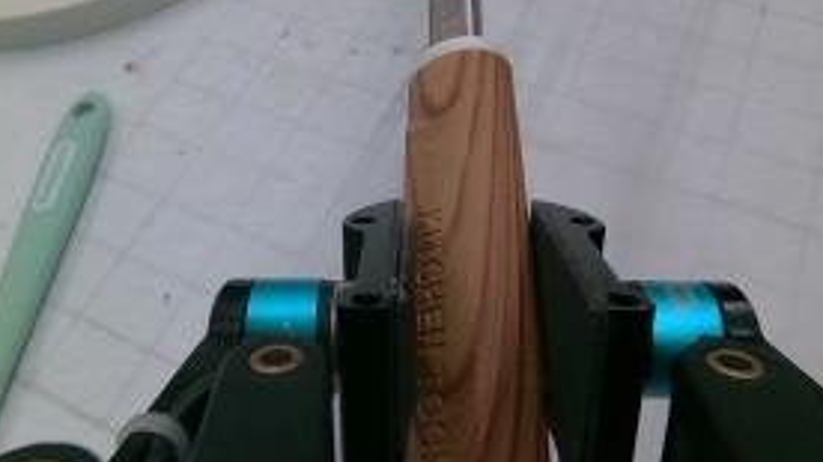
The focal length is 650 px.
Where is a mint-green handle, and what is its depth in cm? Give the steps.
Location: (70, 165)
Edge pixels: (6, 262), (50, 280)
Size in the image = sqrt((50 - 6)**2 + (280 - 262)**2) = 48 px
Real size ~ 1.3 cm
Depth = focal length * real size / size in the image = 650 * 1.3 / 48 = 17.6 cm
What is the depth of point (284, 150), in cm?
19.3
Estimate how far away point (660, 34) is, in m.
0.207
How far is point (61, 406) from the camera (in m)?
0.158
